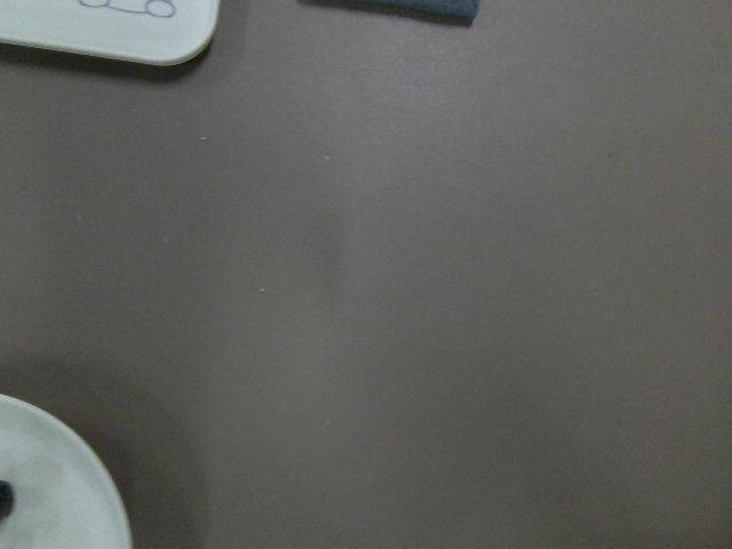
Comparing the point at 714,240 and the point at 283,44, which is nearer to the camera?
the point at 283,44

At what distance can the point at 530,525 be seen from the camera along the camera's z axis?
341 mm

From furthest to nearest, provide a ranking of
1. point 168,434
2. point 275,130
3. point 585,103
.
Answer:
point 585,103, point 275,130, point 168,434

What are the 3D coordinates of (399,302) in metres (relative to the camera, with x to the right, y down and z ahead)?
(0.021, 0.019, 0.343)

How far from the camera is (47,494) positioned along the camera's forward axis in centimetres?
30.2

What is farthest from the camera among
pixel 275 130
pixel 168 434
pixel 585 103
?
pixel 585 103

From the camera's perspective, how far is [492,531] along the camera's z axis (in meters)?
0.337

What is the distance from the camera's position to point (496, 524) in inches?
13.31

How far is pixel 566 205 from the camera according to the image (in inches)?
14.33

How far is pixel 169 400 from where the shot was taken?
32.0cm

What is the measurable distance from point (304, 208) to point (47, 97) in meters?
0.173

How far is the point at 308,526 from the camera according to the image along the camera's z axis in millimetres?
323

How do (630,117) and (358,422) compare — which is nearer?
(358,422)

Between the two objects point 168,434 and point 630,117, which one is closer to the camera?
point 168,434

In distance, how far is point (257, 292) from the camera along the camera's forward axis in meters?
0.333

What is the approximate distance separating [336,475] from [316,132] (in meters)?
0.219

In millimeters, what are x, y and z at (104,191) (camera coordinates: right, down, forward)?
(-162, -50, 327)

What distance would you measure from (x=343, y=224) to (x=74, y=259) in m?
0.165

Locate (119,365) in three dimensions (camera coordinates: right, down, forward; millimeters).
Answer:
(-149, 56, 318)

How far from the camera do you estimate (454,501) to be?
33.6cm

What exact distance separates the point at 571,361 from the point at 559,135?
15.6 cm

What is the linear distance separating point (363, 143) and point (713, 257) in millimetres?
260

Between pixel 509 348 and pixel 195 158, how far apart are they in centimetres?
23.8
